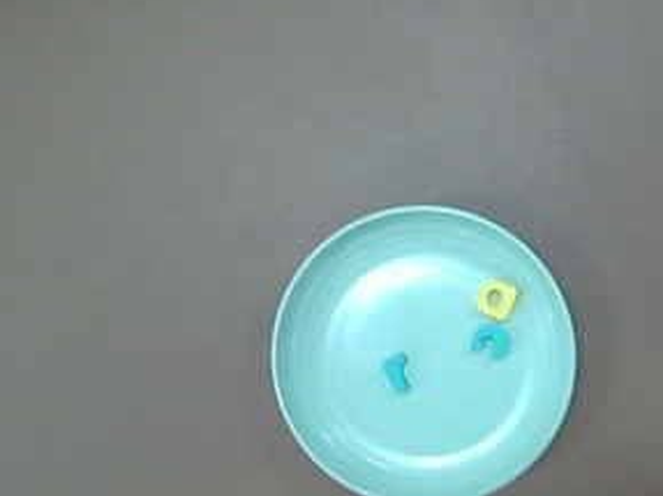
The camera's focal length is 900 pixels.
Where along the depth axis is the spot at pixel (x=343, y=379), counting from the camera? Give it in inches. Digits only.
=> 23.9
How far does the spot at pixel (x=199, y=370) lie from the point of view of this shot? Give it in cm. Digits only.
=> 62.7
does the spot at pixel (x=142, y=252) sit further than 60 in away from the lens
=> No.
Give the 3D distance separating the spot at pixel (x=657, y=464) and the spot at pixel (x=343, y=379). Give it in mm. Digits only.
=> 223
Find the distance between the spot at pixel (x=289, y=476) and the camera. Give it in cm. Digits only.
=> 61.5
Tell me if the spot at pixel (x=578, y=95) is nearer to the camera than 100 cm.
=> Yes.
